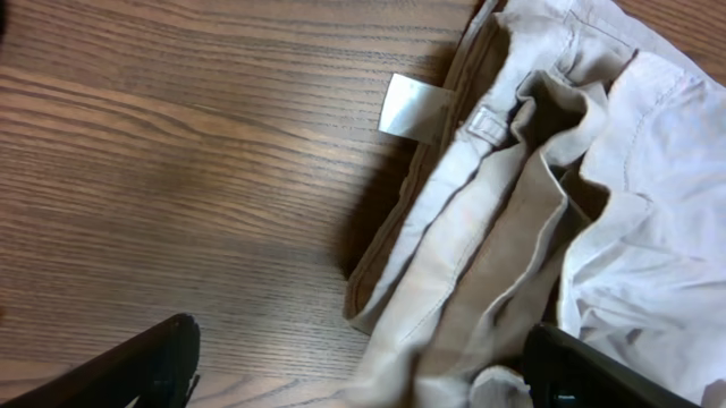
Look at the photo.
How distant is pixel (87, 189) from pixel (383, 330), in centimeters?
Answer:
17.7 centimeters
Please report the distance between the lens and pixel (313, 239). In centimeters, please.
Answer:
Close to 23.4 centimeters.
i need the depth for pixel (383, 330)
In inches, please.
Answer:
Depth: 6.8 inches.
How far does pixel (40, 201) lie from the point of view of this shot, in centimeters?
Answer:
Close to 19.7 centimeters.
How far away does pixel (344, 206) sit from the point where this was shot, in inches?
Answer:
The camera is 9.2 inches from pixel (344, 206).
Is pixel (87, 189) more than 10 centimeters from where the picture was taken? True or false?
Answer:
True.
